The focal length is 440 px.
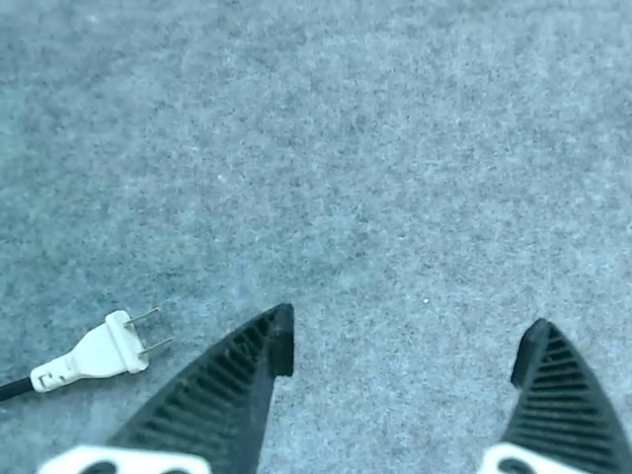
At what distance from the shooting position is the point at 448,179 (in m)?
0.189

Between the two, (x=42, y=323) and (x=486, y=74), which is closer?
(x=42, y=323)

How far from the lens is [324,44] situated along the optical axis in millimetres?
190

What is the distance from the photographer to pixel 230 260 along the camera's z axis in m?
0.179

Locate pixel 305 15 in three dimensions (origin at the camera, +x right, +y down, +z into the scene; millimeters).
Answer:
(-9, -95, 190)

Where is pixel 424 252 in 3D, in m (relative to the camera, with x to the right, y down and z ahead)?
(0.040, 0.006, 0.186)

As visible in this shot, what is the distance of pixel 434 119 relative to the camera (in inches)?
7.53

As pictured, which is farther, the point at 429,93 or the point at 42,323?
the point at 429,93

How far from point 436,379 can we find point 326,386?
0.045 meters

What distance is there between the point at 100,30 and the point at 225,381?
16.2 cm

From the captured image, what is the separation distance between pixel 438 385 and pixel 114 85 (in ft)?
0.589

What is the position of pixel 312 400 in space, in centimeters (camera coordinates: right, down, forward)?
(-0.6, 6.4, 17.7)

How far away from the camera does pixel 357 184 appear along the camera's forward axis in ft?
0.610

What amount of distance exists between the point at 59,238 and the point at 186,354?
0.067 metres

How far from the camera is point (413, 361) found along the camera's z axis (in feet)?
0.597

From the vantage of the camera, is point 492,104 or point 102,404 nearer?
point 102,404

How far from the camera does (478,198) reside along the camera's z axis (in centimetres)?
19.0

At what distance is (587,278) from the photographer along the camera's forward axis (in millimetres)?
192

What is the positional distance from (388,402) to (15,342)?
0.147 metres

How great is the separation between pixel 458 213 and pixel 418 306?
4.3 cm

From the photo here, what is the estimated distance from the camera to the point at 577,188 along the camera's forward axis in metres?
0.194
